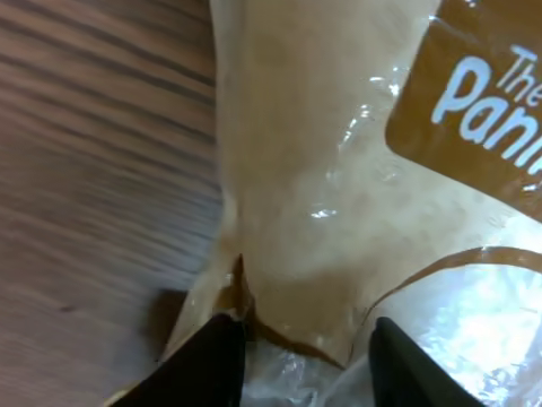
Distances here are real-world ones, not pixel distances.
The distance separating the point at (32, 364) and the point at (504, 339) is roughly 16.6cm.
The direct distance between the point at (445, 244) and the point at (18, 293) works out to 14.2cm.
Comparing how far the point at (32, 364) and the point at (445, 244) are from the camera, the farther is the point at (32, 364).
